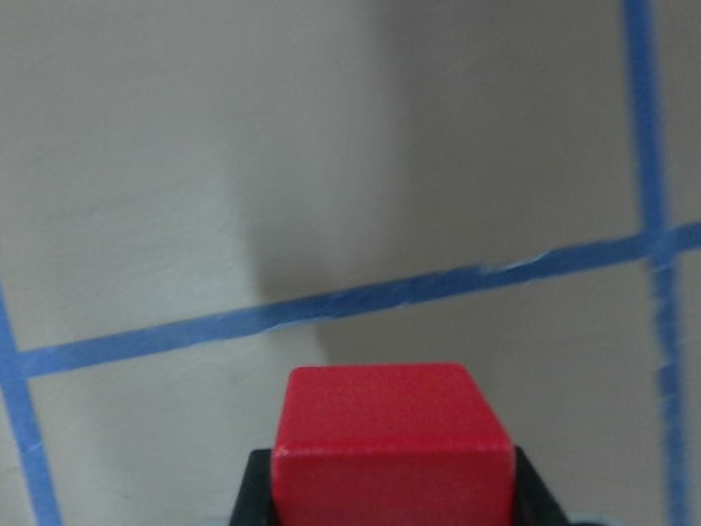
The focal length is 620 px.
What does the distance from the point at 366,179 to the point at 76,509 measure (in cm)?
16.5

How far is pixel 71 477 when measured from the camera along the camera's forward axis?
0.755 feet

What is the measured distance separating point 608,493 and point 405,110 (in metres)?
0.16

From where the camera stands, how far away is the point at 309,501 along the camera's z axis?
0.14 m

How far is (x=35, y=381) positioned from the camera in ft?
0.73

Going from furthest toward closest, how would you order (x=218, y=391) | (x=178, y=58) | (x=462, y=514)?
(x=218, y=391) > (x=178, y=58) > (x=462, y=514)

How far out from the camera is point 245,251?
218 millimetres

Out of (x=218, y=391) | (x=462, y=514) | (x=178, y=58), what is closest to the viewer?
(x=462, y=514)

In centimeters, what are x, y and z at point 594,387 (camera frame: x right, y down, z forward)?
(9.0, 4.6, 23.2)

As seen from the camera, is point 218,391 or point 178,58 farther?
point 218,391

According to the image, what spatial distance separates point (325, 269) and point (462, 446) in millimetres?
97

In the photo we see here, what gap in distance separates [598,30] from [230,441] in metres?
0.20

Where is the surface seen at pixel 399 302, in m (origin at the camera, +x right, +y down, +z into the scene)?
(0.018, 0.014, 0.223)

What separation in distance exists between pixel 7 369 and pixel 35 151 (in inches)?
3.13

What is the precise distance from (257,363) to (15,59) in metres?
0.13

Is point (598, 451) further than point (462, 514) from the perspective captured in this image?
Yes

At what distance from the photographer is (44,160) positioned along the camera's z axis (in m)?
0.21

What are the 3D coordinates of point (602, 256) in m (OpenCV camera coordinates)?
(0.090, -0.002, 0.223)

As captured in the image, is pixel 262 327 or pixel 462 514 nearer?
pixel 462 514

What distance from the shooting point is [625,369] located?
9.09 inches

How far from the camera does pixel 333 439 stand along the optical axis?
14.2 cm

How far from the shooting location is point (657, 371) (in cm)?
23.2

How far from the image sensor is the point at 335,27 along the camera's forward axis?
207 mm
